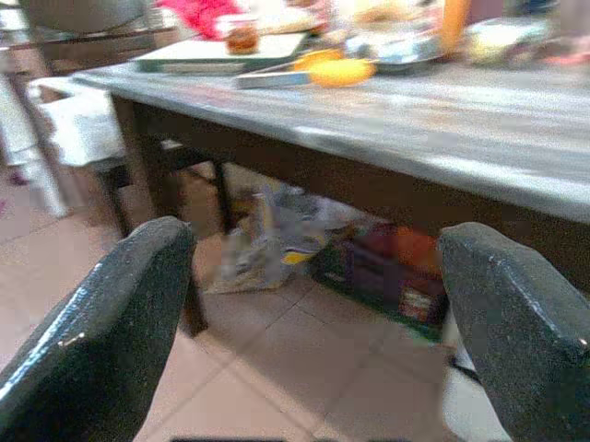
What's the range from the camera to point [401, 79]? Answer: 538 millimeters
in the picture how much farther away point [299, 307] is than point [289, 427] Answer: 276 millimeters
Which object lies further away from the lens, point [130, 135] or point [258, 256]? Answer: point [258, 256]
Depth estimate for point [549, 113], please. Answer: 393 millimeters
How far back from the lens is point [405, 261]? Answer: 974 millimeters
